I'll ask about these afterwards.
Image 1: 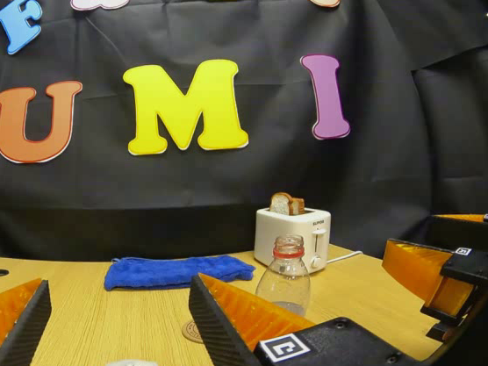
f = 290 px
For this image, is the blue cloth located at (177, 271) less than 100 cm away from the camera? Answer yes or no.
yes
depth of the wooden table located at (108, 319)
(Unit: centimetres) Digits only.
38.3
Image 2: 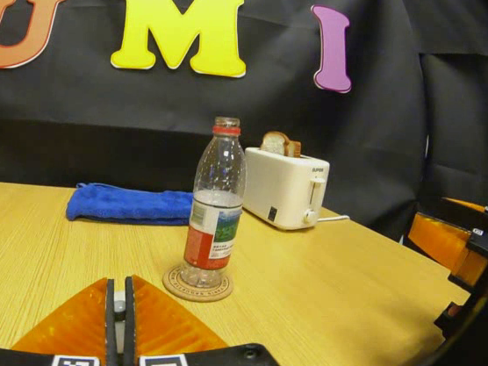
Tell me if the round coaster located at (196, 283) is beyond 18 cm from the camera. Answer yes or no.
yes
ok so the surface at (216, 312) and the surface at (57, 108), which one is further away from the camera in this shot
surface at (57, 108)
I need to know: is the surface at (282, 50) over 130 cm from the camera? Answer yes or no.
no
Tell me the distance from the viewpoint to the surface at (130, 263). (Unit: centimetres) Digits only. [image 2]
32.9
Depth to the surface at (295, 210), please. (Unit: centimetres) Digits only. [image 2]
55.2
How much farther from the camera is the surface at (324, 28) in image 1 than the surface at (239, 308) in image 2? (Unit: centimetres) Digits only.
55.4
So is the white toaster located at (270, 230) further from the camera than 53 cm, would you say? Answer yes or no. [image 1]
yes
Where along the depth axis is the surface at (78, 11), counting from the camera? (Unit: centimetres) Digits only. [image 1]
69.5
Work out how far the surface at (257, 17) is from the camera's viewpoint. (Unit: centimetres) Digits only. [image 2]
65.2
